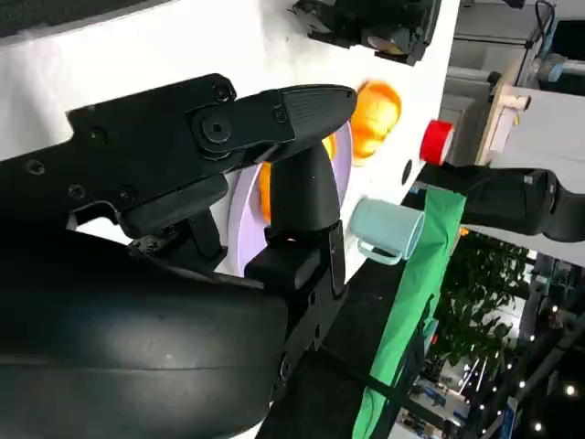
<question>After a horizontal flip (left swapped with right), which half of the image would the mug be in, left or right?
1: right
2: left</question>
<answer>2</answer>
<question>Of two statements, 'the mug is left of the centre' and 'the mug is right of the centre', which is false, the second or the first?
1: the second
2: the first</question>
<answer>2</answer>
